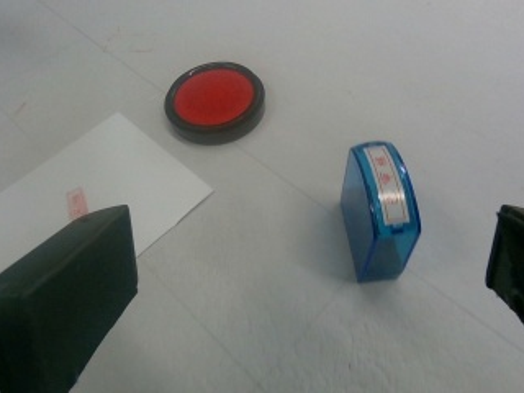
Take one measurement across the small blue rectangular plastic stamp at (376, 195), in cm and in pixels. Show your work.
True span ≈ 6.8 cm
Edge pixels: (366, 143), (393, 278)
Apparent span = √((393 − 366)² + (278 − 143)²) = 138 px
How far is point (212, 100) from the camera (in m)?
0.24
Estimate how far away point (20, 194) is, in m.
0.23
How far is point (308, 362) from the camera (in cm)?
16.4
